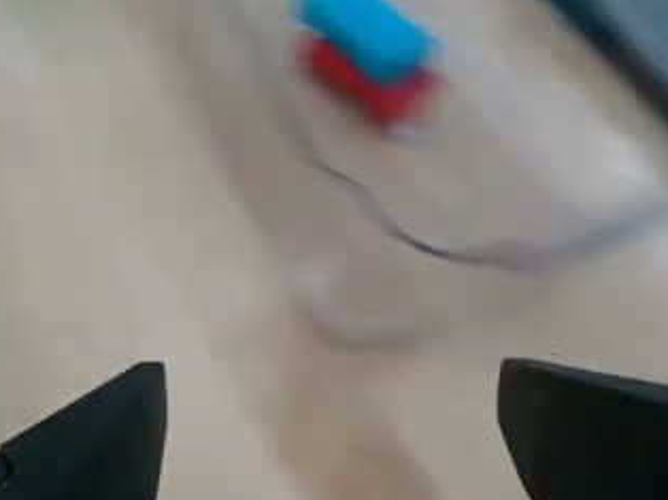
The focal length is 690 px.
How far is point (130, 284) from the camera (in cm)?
29.1
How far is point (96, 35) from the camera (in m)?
0.347
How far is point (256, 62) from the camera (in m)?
0.356
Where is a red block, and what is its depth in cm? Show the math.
Position in the image: (390, 101)
Opposite edges: (311, 69), (422, 104)
Span in pixels = √((422 - 311)² + (104 - 69)²) = 116 px
True span ≈ 6.0 cm
Distance from the camera = focal length × true span / span in pixels = 690 × 6.0 / 116 = 35.7 cm
